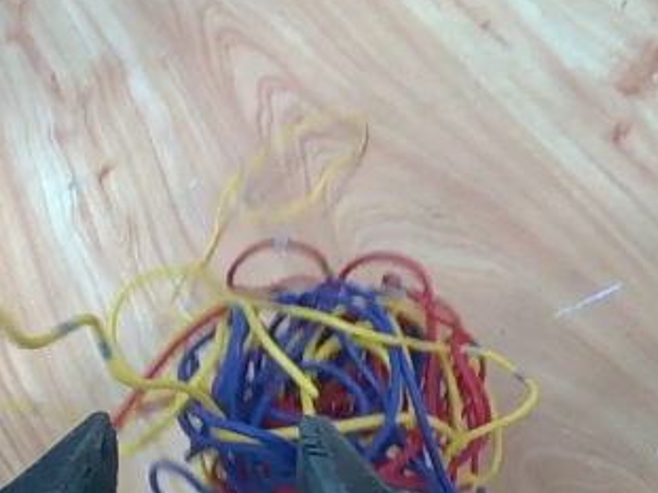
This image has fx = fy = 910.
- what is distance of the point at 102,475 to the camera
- 12.9 centimeters.
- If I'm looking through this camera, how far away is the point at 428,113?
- 35.8 centimeters.
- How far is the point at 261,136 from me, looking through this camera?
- 37.8 centimeters.
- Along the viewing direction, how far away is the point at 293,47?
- 40.1 centimeters.
